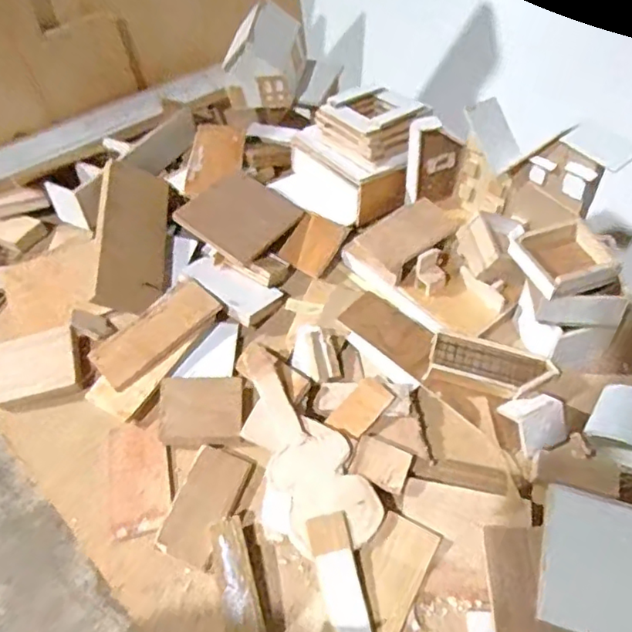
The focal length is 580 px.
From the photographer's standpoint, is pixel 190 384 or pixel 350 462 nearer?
pixel 350 462

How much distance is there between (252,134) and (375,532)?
52.7cm

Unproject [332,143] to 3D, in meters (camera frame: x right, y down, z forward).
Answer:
(0.019, -0.198, 0.667)

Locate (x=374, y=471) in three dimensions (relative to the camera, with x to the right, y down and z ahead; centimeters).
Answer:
(4.8, 12.6, 47.4)

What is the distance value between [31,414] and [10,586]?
3.131 ft

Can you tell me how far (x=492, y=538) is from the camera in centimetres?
44.7

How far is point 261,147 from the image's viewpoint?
0.718 metres

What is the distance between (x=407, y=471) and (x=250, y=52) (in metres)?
0.479

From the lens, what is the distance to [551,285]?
465 mm

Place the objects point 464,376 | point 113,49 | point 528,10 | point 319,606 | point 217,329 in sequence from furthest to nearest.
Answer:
point 528,10 > point 113,49 > point 217,329 > point 464,376 > point 319,606

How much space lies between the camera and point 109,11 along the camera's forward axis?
2.305ft

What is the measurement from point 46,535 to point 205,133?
3.482 ft

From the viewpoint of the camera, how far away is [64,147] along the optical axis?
71.3 cm

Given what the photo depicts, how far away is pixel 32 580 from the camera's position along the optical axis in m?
1.266

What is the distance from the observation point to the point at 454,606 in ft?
1.419

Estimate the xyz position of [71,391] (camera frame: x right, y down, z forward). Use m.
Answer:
(-0.234, 0.072, 0.552)

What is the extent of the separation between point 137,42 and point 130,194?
10.68 inches

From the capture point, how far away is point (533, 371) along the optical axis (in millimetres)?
526

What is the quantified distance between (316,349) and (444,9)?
78.3 cm

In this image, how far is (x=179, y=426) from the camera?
1.671 ft

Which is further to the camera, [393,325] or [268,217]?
[268,217]

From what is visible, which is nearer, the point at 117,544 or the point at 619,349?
the point at 117,544

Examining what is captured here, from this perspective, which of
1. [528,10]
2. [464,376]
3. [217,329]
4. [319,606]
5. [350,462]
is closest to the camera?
[319,606]
